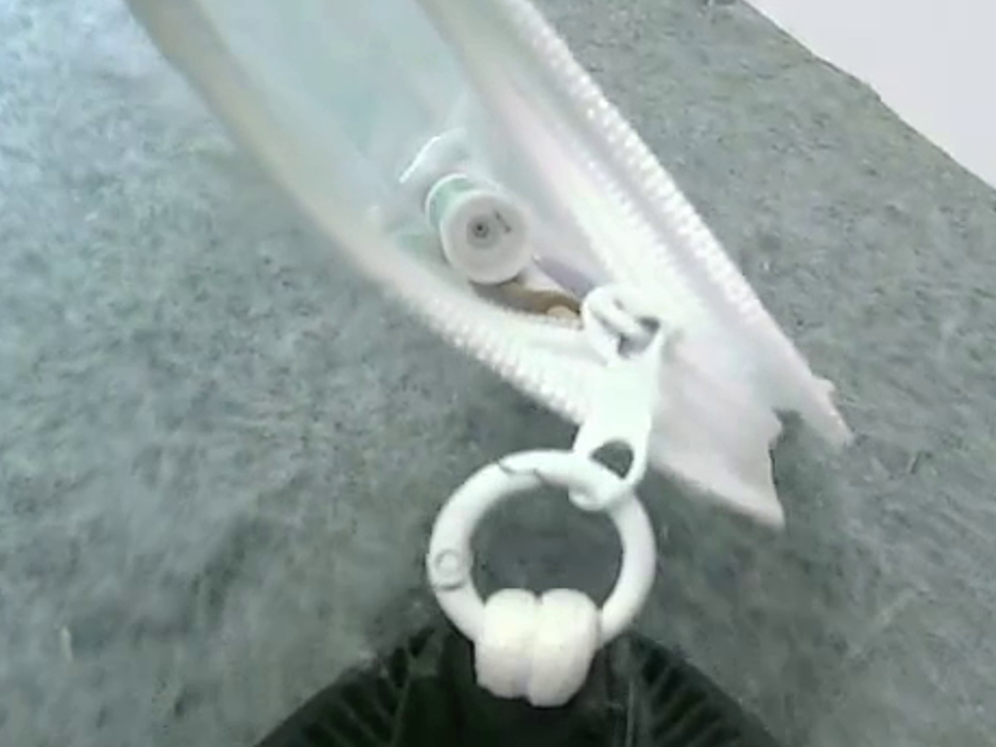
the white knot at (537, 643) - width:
14 mm
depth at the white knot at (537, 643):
115 mm
